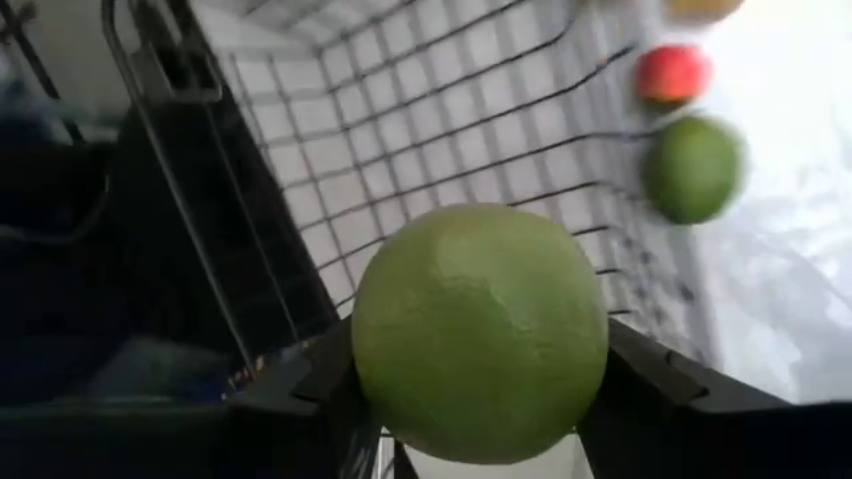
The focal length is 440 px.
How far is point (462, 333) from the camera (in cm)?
7.0
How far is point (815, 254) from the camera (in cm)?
23.1
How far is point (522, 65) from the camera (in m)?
0.26
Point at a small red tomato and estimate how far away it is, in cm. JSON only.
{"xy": [672, 72], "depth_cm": 21.3}
